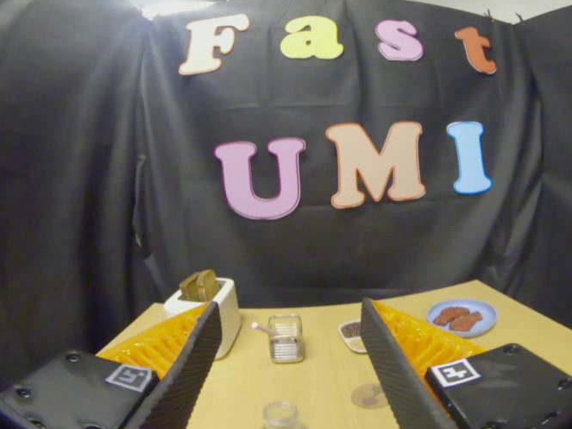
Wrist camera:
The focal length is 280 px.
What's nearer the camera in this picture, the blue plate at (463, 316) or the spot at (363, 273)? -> the blue plate at (463, 316)
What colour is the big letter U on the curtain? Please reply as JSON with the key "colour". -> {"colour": "purple"}
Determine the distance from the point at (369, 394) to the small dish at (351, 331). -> 8.8 inches
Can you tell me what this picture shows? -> A gripper with two orange fingers faces a table holding a toaster, a plate and a few small items, with a black curtain behind it that has letters reading "Fast UMI".
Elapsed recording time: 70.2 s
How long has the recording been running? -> 70.2 seconds
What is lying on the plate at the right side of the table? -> Some reddish-brown pieces that look like food are on the plate.
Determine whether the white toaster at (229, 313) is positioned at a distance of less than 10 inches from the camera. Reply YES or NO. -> NO
